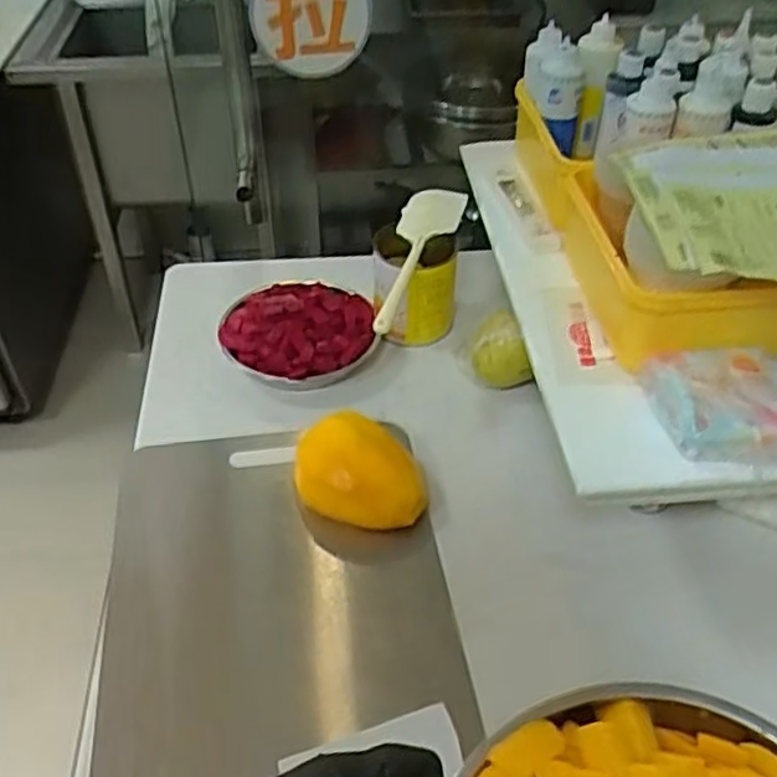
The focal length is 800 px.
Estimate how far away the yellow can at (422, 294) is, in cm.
95.8
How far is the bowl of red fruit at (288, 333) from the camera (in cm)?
93.7
